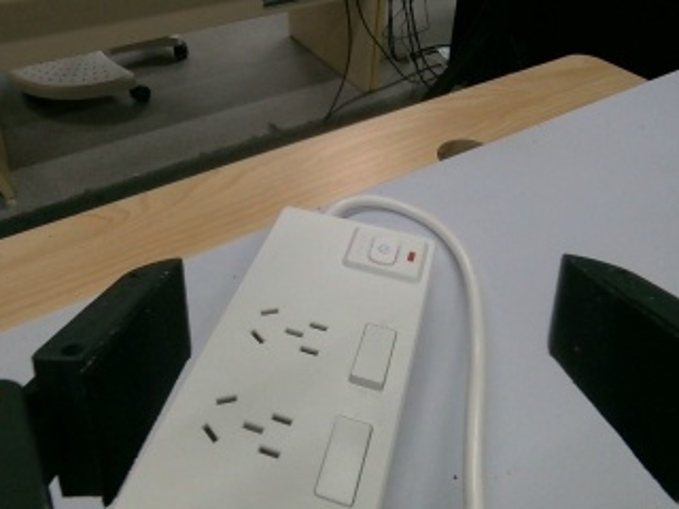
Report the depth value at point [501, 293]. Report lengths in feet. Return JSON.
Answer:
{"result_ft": 0.8}
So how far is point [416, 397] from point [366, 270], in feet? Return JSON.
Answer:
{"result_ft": 0.2}
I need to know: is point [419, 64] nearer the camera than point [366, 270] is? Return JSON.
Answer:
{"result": false}
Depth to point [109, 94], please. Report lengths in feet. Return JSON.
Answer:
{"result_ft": 5.0}
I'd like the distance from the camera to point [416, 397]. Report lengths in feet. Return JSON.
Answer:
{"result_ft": 0.7}
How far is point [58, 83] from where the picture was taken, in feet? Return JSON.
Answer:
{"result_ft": 4.8}
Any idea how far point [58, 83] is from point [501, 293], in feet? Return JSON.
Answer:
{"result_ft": 5.5}
